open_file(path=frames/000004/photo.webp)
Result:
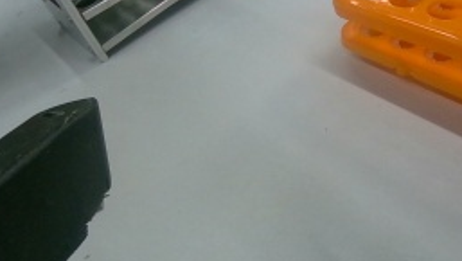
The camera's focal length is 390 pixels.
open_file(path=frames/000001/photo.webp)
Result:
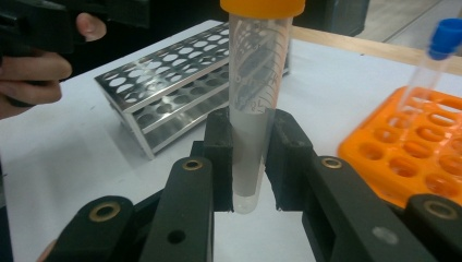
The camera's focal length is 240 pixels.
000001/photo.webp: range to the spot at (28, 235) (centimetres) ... 22
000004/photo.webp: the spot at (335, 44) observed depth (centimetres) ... 26
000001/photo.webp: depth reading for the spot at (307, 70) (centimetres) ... 37
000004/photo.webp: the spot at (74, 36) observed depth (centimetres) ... 36
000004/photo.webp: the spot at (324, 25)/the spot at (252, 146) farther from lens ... spot at (324, 25)
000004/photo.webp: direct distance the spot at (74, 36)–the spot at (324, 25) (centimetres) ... 22
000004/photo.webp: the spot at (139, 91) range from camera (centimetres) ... 29
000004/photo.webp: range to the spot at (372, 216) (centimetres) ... 18
